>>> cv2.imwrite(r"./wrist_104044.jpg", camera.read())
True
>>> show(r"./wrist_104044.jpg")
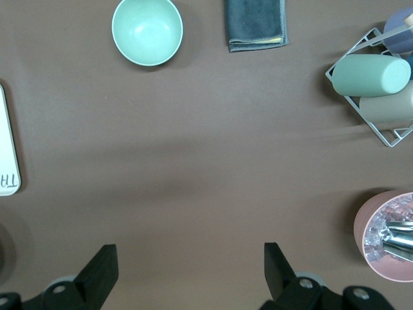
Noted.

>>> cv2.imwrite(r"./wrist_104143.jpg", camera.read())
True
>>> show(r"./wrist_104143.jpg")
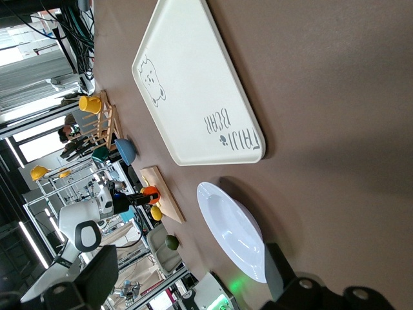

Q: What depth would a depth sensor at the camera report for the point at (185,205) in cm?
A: 82.4cm
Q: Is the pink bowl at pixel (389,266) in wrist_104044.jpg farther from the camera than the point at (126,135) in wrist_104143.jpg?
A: No
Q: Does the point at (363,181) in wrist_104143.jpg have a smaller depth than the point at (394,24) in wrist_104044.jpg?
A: Yes
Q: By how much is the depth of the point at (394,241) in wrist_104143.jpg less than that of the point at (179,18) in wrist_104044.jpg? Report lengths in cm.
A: 25.9cm
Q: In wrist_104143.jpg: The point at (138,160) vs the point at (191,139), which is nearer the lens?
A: The point at (191,139)
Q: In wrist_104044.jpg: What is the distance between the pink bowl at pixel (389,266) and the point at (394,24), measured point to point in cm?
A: 49.6cm
